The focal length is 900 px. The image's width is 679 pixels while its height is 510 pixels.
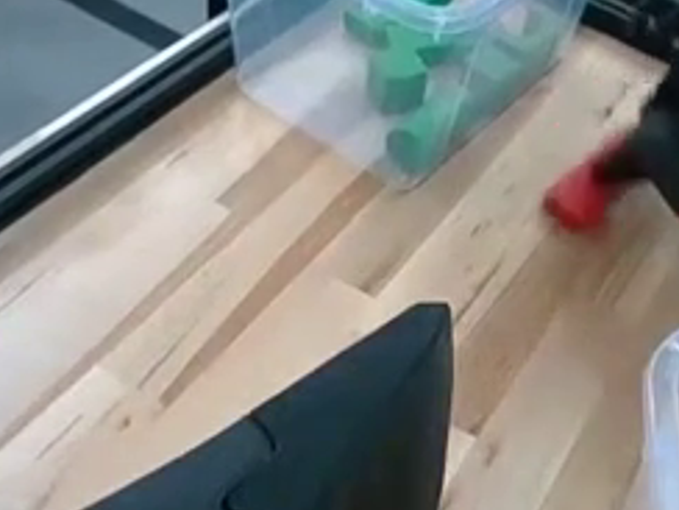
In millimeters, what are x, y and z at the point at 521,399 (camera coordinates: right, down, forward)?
(97, 77, 478)

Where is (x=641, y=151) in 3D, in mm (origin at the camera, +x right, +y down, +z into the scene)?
(159, -54, 457)

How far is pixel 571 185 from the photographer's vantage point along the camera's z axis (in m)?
0.563

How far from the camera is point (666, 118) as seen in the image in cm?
45.5

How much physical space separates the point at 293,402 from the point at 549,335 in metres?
0.442

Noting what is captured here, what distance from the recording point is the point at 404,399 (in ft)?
0.277

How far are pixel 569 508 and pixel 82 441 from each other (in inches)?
9.05

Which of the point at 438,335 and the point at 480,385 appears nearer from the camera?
the point at 438,335

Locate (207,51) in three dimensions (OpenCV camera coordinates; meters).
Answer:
(-0.084, -0.134, 0.624)

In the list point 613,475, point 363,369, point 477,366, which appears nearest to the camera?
point 363,369

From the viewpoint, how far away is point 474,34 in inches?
19.40

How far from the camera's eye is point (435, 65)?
19.21 inches

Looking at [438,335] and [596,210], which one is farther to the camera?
[596,210]

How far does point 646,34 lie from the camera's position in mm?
676

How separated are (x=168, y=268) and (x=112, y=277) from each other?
2.7cm

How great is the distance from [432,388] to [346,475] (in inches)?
1.00

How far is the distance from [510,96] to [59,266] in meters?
0.298

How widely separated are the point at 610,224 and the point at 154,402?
0.941ft

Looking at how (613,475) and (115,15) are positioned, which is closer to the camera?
(613,475)

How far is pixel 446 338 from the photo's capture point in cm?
10.2

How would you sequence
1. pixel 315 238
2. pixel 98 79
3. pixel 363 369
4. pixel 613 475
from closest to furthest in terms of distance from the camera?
pixel 363 369 → pixel 613 475 → pixel 315 238 → pixel 98 79

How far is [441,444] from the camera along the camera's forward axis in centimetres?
10.1

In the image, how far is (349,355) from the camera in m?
0.092
